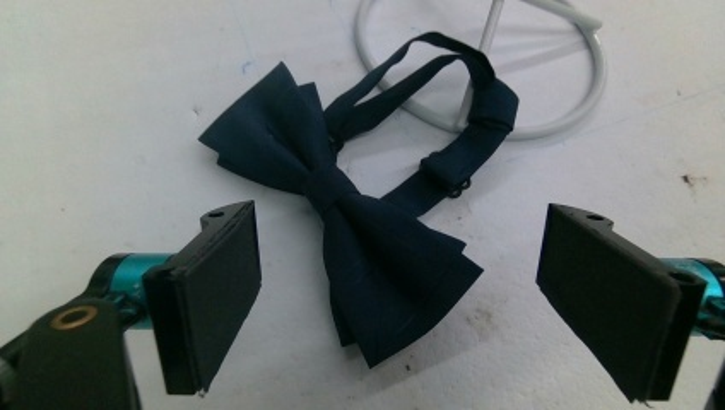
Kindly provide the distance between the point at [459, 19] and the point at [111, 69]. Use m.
0.183
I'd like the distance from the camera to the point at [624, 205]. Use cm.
16.6
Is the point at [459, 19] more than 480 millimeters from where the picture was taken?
no
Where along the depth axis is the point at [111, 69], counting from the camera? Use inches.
6.9
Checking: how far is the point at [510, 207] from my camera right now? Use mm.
161
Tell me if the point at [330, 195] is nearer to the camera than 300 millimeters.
yes
